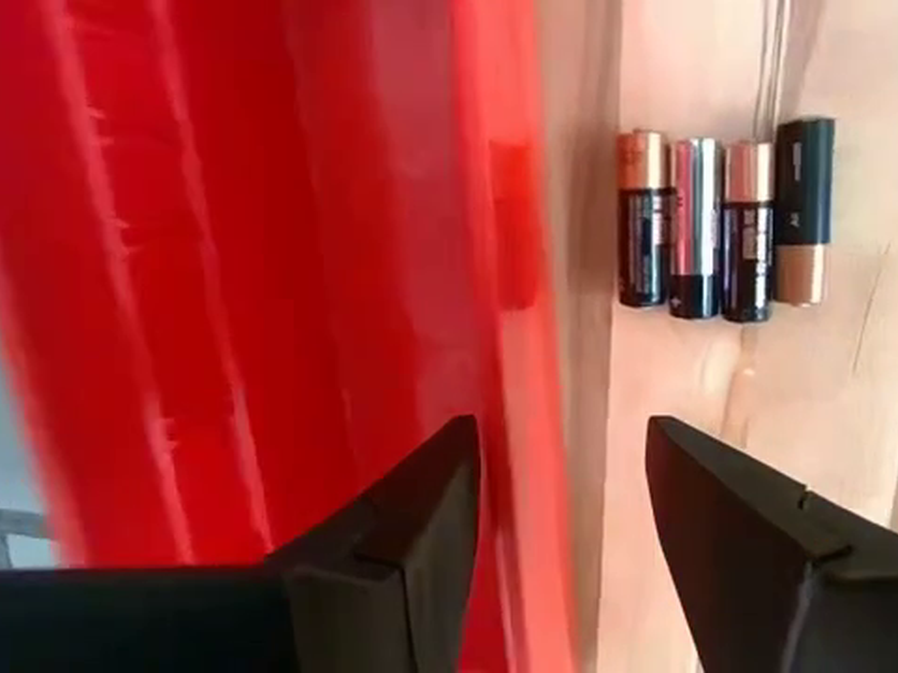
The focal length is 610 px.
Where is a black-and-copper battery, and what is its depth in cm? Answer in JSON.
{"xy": [646, 193], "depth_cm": 17.3}
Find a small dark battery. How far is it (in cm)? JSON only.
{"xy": [747, 242], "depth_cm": 17.1}
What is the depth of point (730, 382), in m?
0.188
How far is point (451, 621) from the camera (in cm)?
8.2
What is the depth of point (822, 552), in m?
0.060
